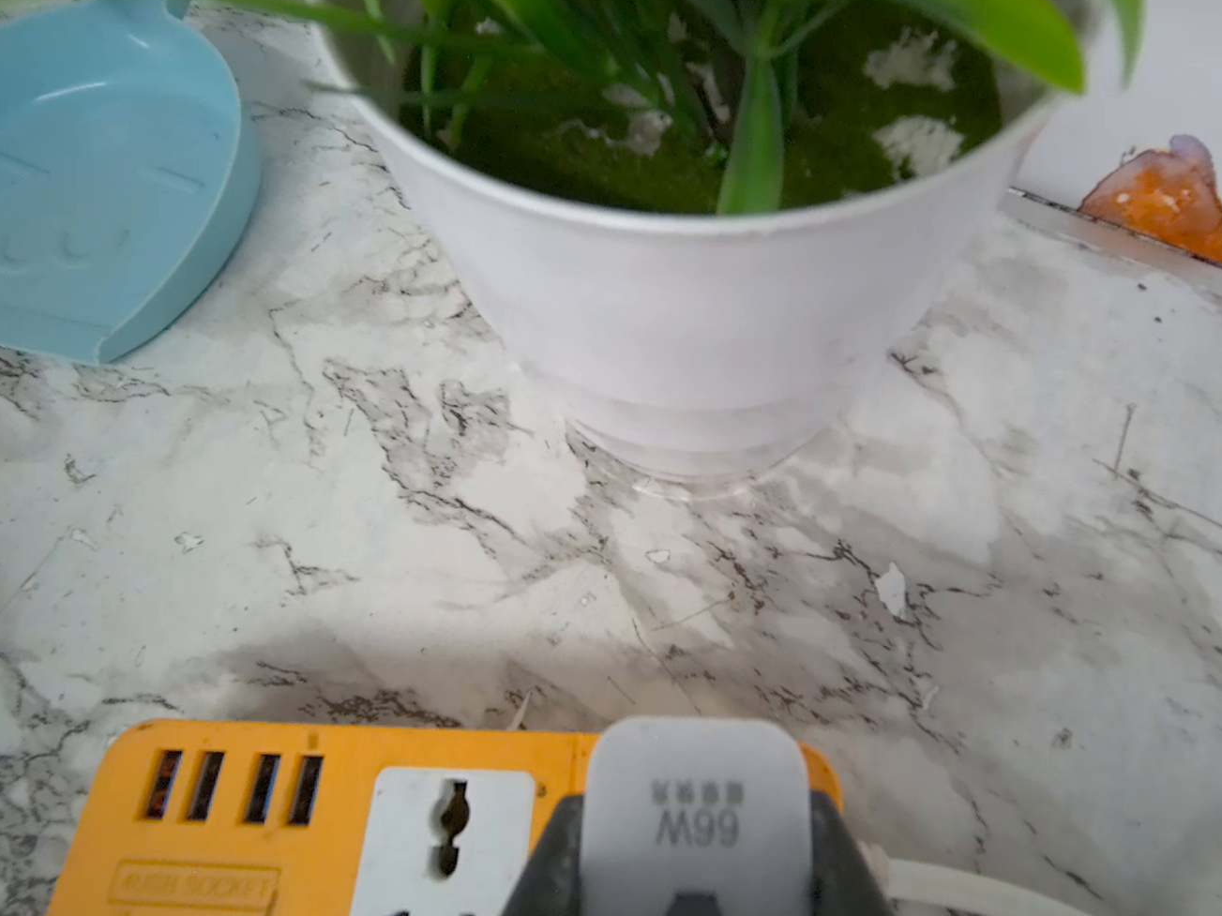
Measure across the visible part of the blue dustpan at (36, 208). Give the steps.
Real size: about 13.4 cm
Edges: (4, 344), (86, 0)
Apparent size = sqrt((86 - 4)^2 + (344 - 0)^2) = 354 px
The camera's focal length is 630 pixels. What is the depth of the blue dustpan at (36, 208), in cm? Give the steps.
Distance = focal length * real size / apparent size = 630 * 13.4 / 354 = 23.8 cm
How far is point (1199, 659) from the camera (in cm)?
16.6
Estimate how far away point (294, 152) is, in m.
0.249
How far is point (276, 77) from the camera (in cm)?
26.8
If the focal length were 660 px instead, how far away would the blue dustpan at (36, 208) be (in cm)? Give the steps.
Distance = focal length * real size / apparent size = 660 * 13.4 / 354 = 25.0 cm
